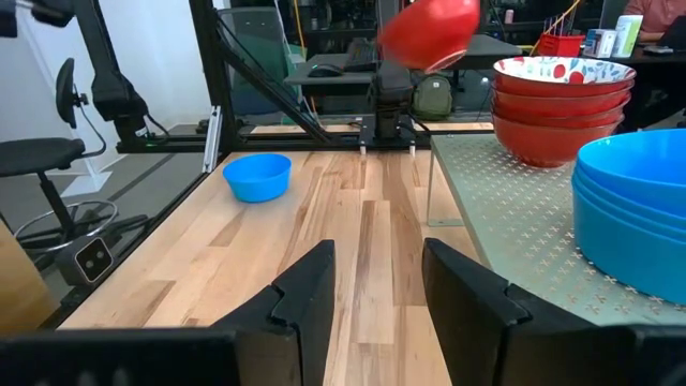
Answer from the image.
Query: The gripper needs to line up with the top blue bowl at 635,162; what side-to-side move does that take (metres)? Just the number. Count right as positive.
Result: 0.184
Query: Along the approach vector, what's the offset from the TCP to the top blue bowl at 635,162 (metres)? Just the number.
Result: 0.133
